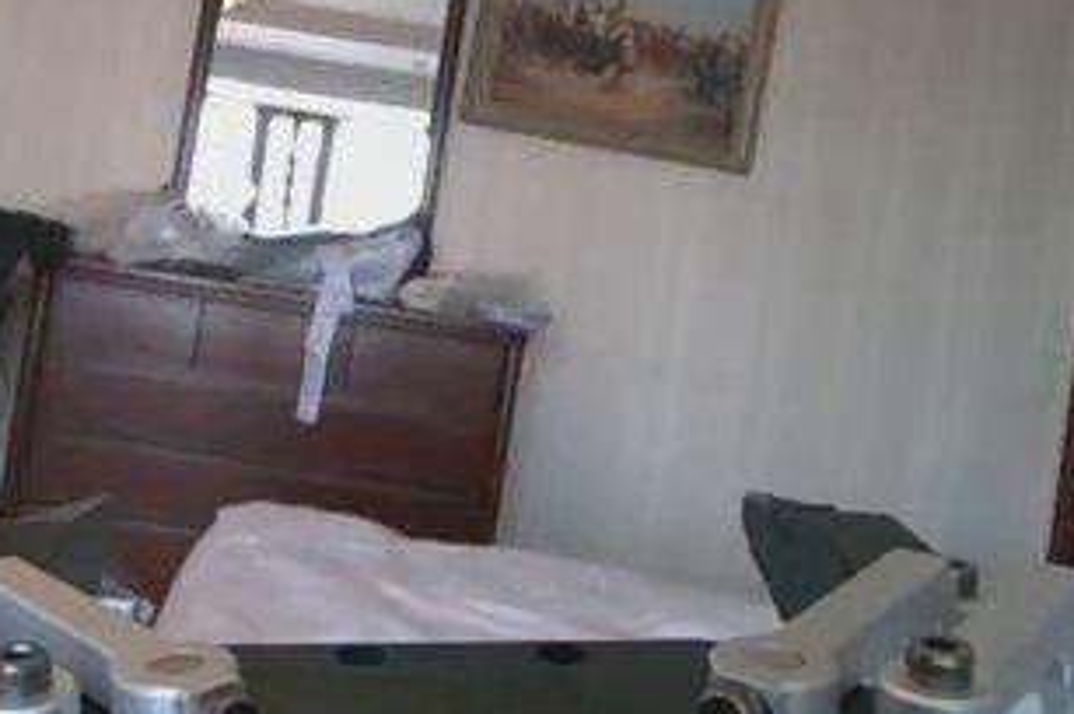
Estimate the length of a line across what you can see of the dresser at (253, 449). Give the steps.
True span ≈ 115.4 cm
Edges: (14, 413), (498, 486)
Span in the image = √((498 - 14)² + (486 - 413)²) = 489 px
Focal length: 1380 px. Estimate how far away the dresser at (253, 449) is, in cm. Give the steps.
Depth = focal length · true span / span in the image = 1380 · 115.4 / 489 = 325.7 cm
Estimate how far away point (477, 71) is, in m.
3.768
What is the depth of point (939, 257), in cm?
378.8
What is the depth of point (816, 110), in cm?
379.9
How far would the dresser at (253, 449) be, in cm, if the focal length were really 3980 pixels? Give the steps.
Depth = focal length · true span / span in the image = 3980 · 115.4 / 489 = 939.2 cm
